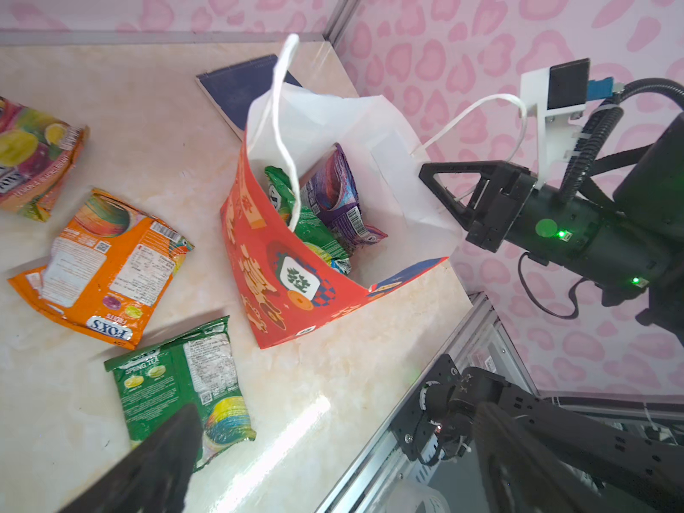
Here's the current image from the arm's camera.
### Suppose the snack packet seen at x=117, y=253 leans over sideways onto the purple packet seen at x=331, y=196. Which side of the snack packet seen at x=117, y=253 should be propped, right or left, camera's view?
Right

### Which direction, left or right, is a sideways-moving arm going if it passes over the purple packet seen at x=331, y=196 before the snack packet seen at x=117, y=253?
Left

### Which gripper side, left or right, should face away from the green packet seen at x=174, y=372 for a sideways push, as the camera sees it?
Right

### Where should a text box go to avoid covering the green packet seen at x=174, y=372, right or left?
Right

